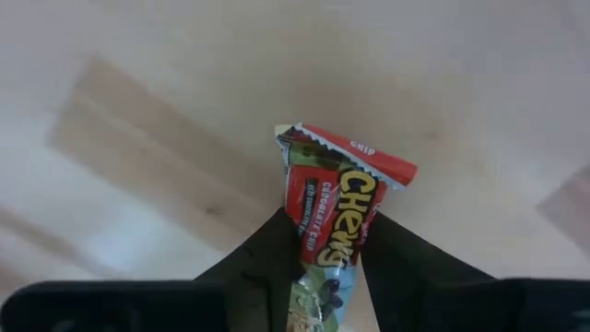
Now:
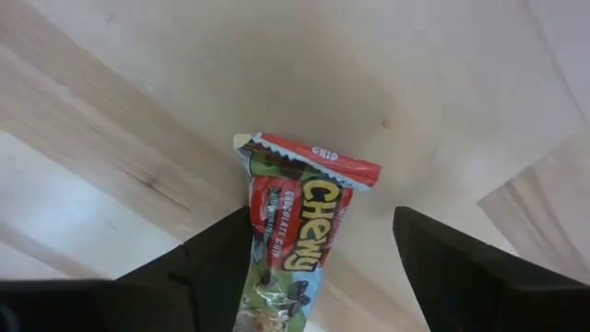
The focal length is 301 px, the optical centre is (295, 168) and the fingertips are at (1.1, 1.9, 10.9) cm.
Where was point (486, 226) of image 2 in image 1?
[544, 229]
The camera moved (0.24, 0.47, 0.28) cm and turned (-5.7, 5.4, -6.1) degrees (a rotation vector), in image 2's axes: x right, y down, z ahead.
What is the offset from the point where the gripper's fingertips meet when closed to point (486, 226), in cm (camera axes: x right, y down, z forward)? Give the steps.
In image 1: (544, 229)
Lens distortion: small
Corrected for the turn = (544, 229) rotated by (5.7, -5.4, 6.1) degrees = (490, 218)
Shift in y = 218 − 226 = -8 px, too small to triangulate
Depth by eye ≈ 12.1 cm
Right of the camera = (x − centre x) × depth ÷ focal length = (486 − 295) × 12.1 ÷ 301 = 7.7 cm
Down from the camera = (y − centre y) × depth ÷ focal length = (226 − 168) × 12.1 ÷ 301 = 2.3 cm
From the fingertips = (right, down, depth) − fingertips = (7.7, 2.3, 12.1) − (1.1, 1.9, 10.9) = (6.6, 0.4, 1.2) cm
Between the fingers? no
